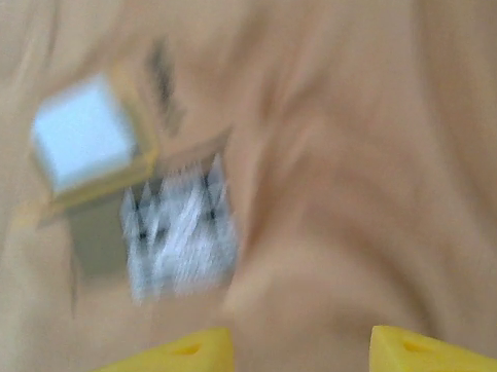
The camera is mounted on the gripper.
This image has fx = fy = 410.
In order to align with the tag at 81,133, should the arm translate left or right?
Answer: From what I can see, left.
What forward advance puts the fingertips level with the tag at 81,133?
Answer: The tag at 81,133: 6.4 inches.
